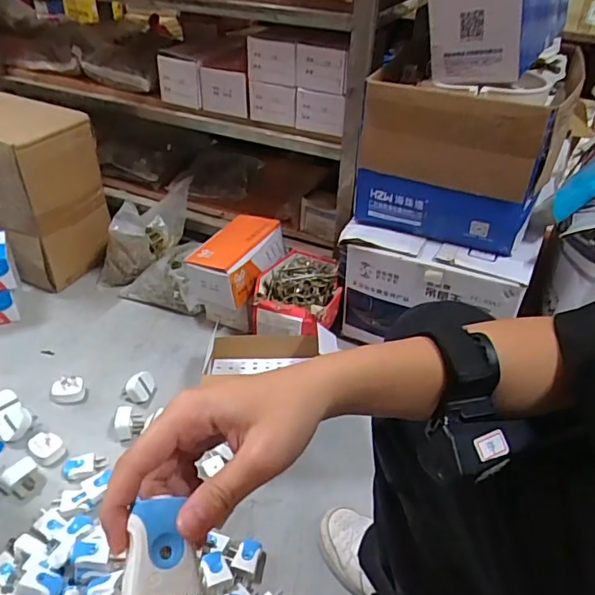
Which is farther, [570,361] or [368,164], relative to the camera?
[368,164]

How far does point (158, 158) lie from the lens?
3.927 feet

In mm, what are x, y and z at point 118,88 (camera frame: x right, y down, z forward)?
(-359, -418, 1043)

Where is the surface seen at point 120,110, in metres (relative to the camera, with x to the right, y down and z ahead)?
(-0.363, -0.384, 1.070)

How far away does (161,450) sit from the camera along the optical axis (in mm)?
242

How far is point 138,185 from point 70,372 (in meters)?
0.502

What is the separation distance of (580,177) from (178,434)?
2.424 feet

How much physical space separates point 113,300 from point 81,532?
551 mm

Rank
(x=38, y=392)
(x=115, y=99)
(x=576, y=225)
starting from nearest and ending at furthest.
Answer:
1. (x=576, y=225)
2. (x=38, y=392)
3. (x=115, y=99)

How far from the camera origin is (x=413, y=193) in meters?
0.807

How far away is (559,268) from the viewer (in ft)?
2.716

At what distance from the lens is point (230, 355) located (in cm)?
93.0

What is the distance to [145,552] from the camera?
0.225m

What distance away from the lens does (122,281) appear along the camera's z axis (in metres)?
1.120

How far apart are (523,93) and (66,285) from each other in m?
0.954

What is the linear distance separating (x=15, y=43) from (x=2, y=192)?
14.83 inches

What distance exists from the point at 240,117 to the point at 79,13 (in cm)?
141.9

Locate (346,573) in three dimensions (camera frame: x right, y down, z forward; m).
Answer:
(0.061, 0.340, 0.642)

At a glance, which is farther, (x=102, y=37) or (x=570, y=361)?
(x=102, y=37)

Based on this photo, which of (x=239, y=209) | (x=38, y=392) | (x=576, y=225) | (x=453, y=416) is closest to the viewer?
(x=453, y=416)

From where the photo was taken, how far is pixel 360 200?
884 mm

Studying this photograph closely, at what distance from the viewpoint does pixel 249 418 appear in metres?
0.252

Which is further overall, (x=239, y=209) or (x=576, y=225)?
(x=239, y=209)
